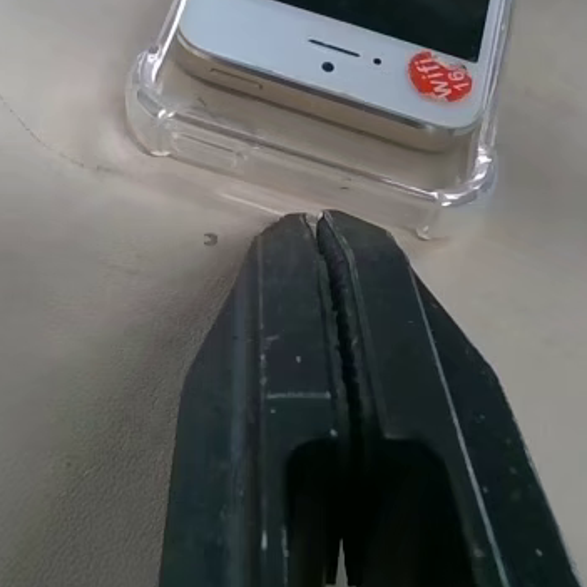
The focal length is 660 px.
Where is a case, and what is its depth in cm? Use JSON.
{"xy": [300, 163], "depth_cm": 10.6}
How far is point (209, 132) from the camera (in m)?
0.106
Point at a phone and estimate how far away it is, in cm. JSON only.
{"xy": [348, 0], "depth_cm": 11.4}
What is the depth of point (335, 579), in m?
0.068
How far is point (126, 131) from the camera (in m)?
0.111
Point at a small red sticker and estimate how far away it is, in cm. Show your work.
Location: (442, 82)
Edge pixels: (409, 67), (469, 92)
Apparent span = √((469 − 409)² + (92 − 67)²) = 65 px
True span ≈ 1.0 cm
Distance from the camera = focal length × true span ÷ apparent span = 660 × 1.0 ÷ 65 = 10.2 cm
